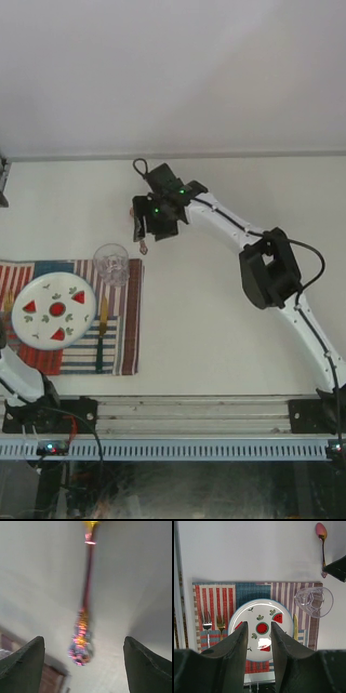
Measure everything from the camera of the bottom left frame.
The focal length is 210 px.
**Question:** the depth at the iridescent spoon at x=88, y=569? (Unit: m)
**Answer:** 0.147 m or so.

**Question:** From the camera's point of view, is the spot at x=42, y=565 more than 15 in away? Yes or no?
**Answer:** no

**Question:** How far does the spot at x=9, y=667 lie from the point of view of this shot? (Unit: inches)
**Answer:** It's 3.4 in away.

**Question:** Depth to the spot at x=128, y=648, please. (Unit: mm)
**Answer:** It's about 132 mm away.

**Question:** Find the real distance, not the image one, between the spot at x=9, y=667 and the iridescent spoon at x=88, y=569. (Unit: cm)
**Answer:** They're about 8.7 cm apart.

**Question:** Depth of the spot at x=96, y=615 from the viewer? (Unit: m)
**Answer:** Estimated at 0.157 m.

